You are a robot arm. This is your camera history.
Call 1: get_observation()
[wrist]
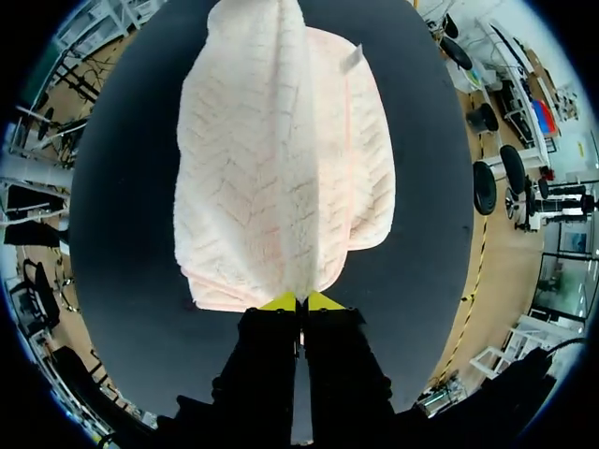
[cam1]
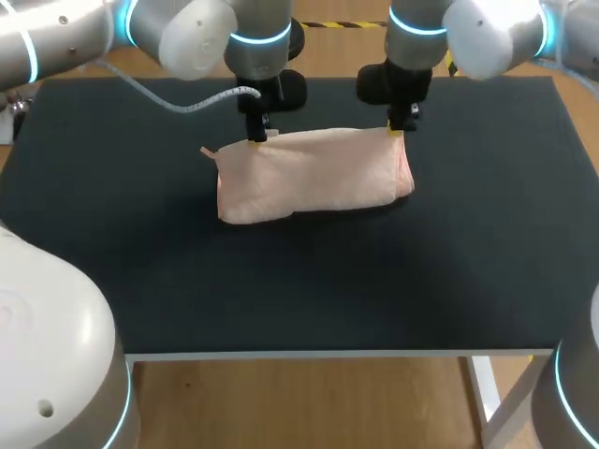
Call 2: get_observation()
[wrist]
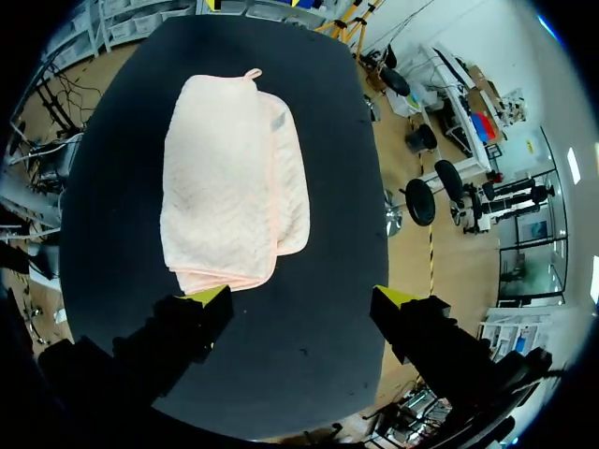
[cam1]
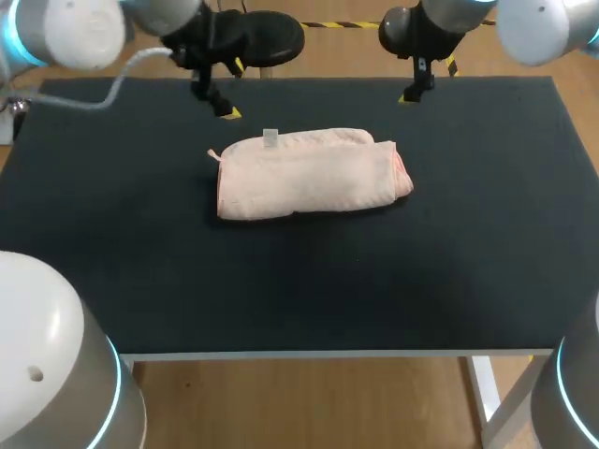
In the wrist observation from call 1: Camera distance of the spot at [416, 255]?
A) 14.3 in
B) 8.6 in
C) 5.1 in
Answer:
B
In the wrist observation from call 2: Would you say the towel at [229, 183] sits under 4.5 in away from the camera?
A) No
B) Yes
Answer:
A
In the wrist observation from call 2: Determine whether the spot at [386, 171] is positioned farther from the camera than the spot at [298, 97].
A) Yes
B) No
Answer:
A
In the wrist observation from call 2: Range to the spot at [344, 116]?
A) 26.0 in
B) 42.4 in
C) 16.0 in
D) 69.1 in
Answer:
C
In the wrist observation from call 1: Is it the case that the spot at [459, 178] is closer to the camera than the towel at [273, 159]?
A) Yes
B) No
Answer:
B
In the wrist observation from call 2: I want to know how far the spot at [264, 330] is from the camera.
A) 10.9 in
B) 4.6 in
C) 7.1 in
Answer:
A
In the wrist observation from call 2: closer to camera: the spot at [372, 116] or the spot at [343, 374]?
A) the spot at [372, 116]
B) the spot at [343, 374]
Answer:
B
